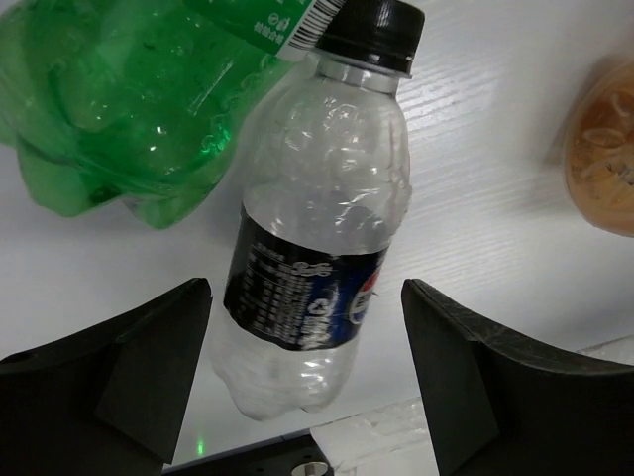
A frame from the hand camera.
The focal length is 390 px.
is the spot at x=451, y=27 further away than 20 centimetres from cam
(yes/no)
no
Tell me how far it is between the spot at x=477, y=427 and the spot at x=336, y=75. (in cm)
9.8 centimetres
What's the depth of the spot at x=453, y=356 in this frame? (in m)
0.094 metres
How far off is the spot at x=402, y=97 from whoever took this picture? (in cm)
14.8 centimetres
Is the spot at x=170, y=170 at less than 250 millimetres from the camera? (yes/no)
yes
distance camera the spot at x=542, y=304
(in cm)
23.8 centimetres
